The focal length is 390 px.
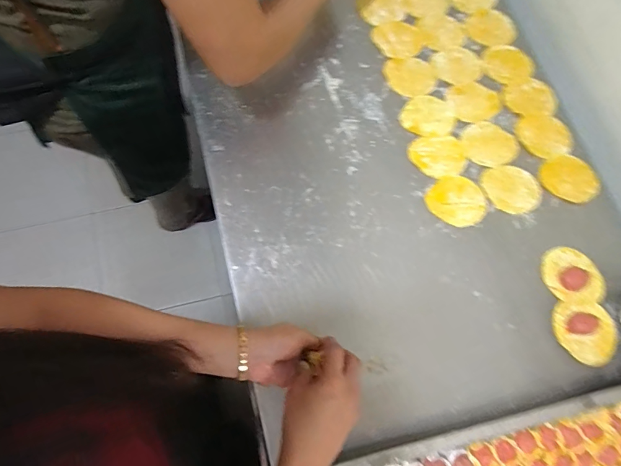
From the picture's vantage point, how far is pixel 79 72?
466mm

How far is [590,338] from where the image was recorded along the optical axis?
566mm

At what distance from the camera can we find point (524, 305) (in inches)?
22.76

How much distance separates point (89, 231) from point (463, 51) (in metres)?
1.118

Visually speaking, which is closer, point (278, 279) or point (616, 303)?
point (278, 279)

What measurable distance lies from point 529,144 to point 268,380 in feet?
1.785

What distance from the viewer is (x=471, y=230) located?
600 millimetres

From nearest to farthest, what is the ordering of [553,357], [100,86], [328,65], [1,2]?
[1,2]
[100,86]
[553,357]
[328,65]

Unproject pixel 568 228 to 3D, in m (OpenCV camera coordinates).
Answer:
(0.376, -0.006, 0.615)

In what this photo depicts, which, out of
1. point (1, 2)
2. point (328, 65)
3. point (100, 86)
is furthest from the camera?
point (328, 65)

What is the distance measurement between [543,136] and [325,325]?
46.6cm

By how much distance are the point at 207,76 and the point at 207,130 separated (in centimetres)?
10.4

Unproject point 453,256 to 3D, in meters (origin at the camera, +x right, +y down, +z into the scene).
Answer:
(0.201, 0.034, 0.579)

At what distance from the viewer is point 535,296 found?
584mm

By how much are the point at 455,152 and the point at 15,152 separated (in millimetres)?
1413

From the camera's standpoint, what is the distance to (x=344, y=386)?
1.290 ft

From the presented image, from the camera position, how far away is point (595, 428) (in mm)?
510

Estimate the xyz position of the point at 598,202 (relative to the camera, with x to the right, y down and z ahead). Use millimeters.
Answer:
(430, -46, 634)

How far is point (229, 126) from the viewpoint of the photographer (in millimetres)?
599

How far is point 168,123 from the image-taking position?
62.9 cm

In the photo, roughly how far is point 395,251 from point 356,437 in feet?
0.816

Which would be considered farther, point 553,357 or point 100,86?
point 553,357
